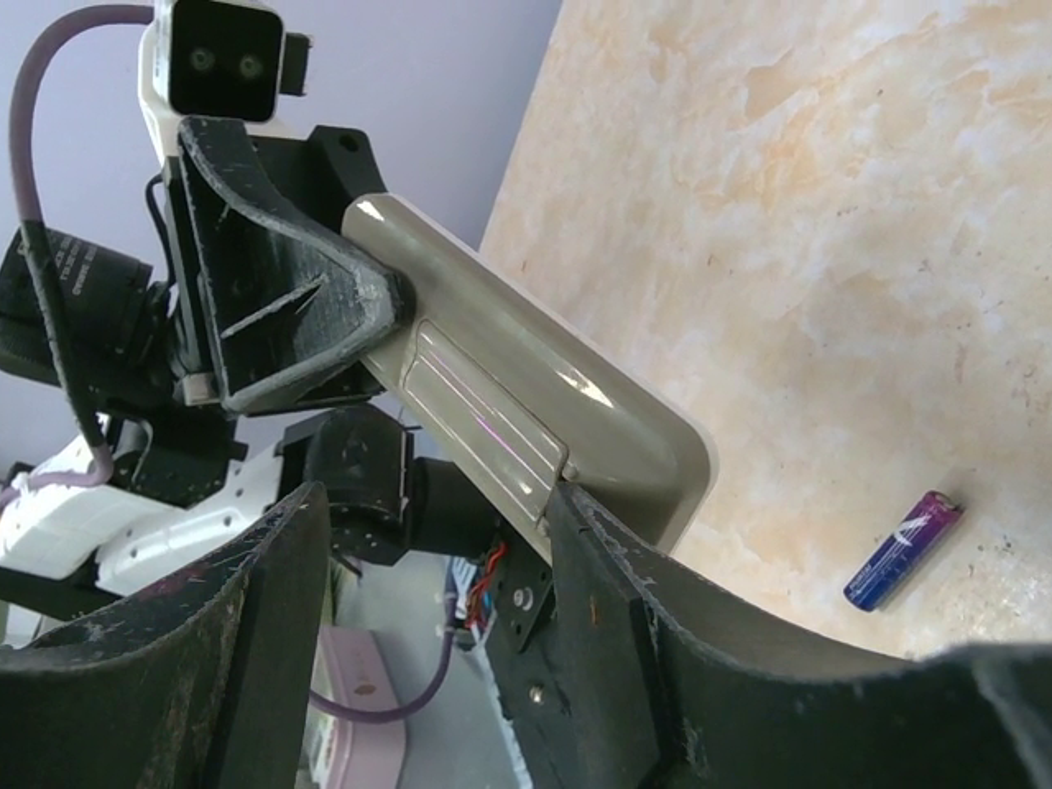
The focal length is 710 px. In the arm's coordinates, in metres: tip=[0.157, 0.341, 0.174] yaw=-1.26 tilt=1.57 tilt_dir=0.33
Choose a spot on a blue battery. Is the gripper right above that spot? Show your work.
Blue battery: at (936, 513)
Where the gripper would land: (969, 612)
Gap right in the picture ~ 0.010 m (measured in the arm's xy plane; from this camera angle, the point appears left of the landing spot)
Gap up in the picture ~ 0.024 m
Picture right, in the arm's axes = (cos(yaw), sin(yaw)) = (cos(-1.26), sin(-1.26)) = (0.306, -0.952)
Picture up, in the arm's axes = (-sin(yaw), cos(yaw)) = (0.952, 0.306)
Move = gap right * picture right + gap up * picture up = 0.010 * (0.306, -0.952) + 0.024 * (0.952, 0.306) = (0.026, -0.002) m
Goal = tip + move = (0.157, 0.341) + (0.026, -0.002) = (0.183, 0.339) m
Length of the move = sqrt(0.026**2 + (-0.002)**2) = 0.026 m
Lined up (within 0.02 m)? 0.026 >= 0.02, so no
